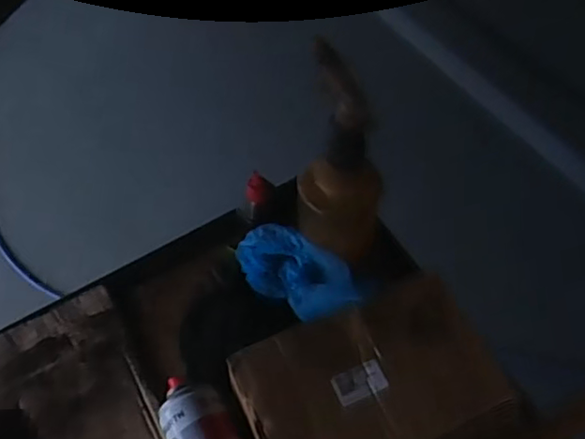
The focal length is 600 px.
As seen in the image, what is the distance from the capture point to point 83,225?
1.82m

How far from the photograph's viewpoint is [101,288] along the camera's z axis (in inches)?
27.45

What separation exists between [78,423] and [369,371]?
31.1cm

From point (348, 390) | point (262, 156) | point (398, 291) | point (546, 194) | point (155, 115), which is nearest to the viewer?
point (348, 390)

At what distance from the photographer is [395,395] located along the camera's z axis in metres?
0.59

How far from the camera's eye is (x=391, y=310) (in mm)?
634

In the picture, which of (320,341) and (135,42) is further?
(135,42)

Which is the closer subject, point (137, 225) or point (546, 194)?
point (546, 194)

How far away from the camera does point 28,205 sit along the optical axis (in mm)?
1861

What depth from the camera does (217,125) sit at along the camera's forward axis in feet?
5.47

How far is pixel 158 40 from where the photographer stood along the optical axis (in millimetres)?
1706

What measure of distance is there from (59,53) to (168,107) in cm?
38.8

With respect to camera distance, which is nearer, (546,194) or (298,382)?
(298,382)

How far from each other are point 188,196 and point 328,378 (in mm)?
1188

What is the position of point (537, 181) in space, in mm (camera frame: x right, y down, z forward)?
(399, -62, 978)

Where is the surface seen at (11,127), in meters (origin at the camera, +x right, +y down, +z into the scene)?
(-0.862, -0.283, 1.844)

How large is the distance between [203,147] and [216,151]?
0.04 m

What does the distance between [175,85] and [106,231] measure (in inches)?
18.94

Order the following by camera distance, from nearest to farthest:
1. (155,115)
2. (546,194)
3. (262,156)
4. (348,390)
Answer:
(348,390), (546,194), (262,156), (155,115)

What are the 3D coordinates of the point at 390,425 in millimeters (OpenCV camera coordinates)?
(93, 195, 568)

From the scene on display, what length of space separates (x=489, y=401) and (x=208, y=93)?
4.256 ft

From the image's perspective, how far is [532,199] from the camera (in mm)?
983

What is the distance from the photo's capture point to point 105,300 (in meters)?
0.69
